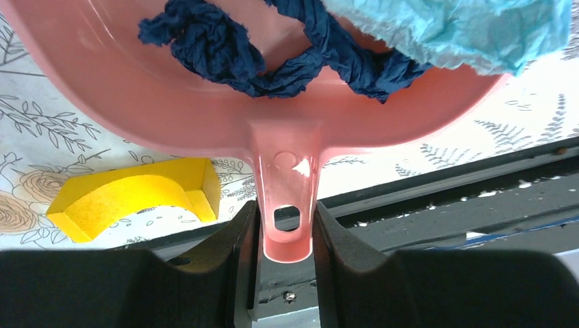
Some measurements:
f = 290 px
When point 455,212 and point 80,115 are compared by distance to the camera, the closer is point 80,115.
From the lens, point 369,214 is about 208 mm away.
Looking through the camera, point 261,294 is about 260 mm away.
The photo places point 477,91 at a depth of 93 mm.
